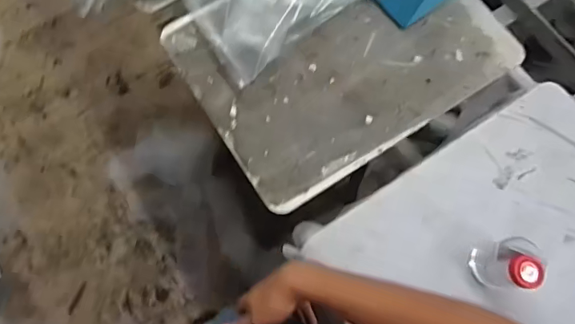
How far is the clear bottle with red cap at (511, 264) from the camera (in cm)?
67.8
